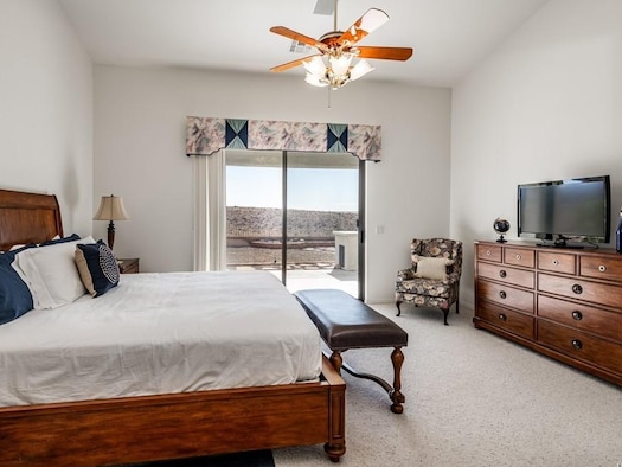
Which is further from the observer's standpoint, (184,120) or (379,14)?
(184,120)

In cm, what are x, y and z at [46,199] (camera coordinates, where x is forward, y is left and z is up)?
(322, 227, 29)

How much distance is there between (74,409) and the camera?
5.33 ft

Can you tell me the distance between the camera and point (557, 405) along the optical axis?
2503 mm

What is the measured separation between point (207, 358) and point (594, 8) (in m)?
4.20

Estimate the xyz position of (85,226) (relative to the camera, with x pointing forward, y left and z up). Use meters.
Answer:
(4.33, 2.60, 0.08)

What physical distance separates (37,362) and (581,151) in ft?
14.1

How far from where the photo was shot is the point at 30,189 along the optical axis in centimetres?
300

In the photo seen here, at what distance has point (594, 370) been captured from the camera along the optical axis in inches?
114

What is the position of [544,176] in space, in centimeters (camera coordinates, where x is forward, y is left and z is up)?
(390, -237, 59)

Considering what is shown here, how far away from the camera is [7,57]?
104 inches

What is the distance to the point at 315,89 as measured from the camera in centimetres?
503

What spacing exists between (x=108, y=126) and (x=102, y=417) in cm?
395

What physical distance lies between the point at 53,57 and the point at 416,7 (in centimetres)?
340

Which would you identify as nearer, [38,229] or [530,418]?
[530,418]

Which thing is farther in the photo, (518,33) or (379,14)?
(518,33)

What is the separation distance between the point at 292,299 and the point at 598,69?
3.31 metres

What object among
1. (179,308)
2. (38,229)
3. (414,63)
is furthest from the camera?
(414,63)

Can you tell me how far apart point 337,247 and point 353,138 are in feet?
5.13

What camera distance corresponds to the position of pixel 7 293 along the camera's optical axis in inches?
72.4

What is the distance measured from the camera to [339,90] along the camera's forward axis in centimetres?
513

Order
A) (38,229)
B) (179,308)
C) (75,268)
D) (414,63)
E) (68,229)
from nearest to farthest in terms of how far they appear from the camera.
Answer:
(179,308) < (75,268) < (38,229) < (68,229) < (414,63)

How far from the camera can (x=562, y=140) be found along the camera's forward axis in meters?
3.70
